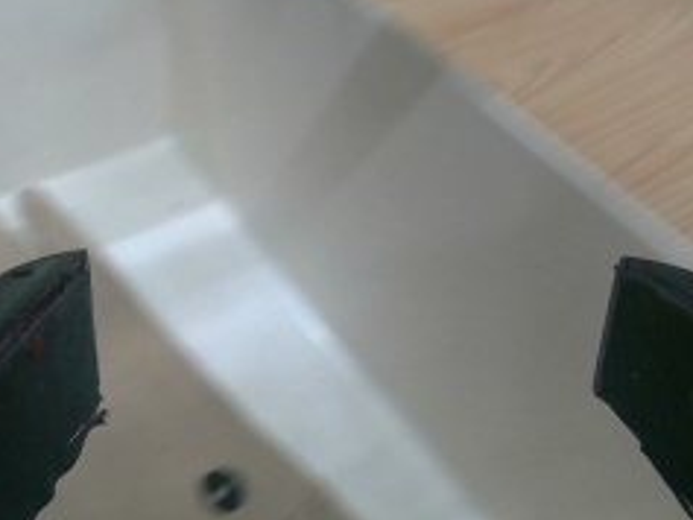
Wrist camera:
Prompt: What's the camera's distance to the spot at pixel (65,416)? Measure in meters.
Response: 0.085

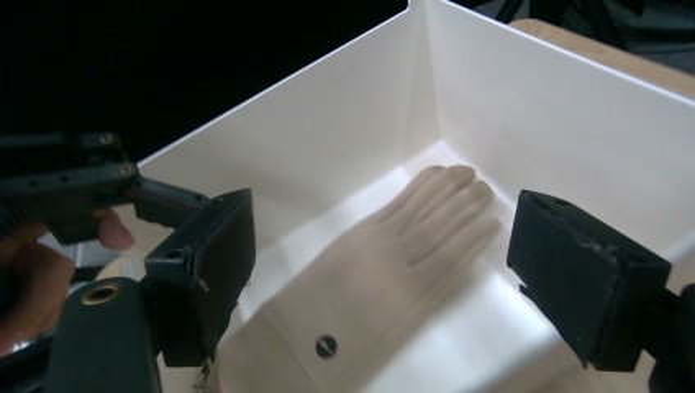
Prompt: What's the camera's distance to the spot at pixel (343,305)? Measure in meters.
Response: 0.256

